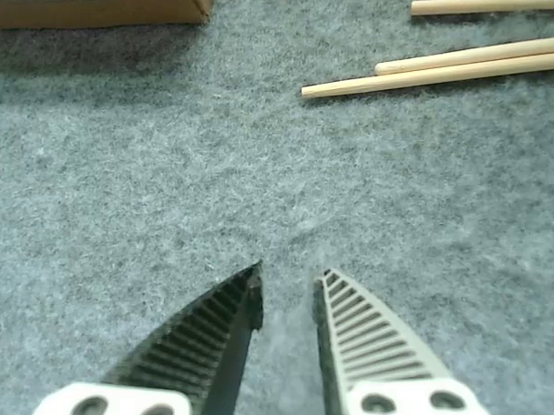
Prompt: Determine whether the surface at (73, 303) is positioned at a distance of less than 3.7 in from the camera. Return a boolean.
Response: false

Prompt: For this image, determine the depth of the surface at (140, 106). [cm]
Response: About 19 cm.

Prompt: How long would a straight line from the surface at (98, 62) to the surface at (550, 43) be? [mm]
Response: Straight line: 193 mm.

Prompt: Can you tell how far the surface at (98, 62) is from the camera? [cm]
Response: About 20 cm from the camera.

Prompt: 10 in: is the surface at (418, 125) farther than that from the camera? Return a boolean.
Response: false

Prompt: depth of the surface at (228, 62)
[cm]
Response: Approximately 18 cm.

